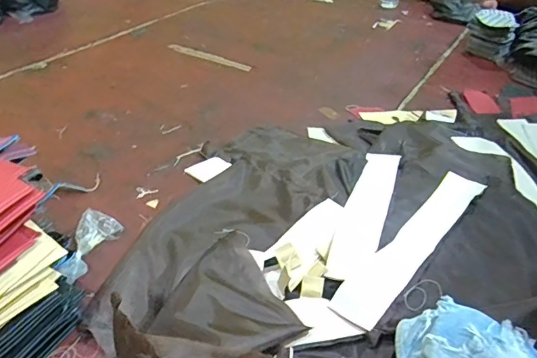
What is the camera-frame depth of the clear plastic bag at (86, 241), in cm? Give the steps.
Opposite edges: (109, 215), (59, 271)
True size across the view ≈ 12.3 cm
Apparent size = √((109 - 59)² + (271 - 215)²) = 75 px
Focal length ≈ 460 px
Depth = focal length × true size / apparent size = 460 × 12.3 / 75 = 75.4 cm
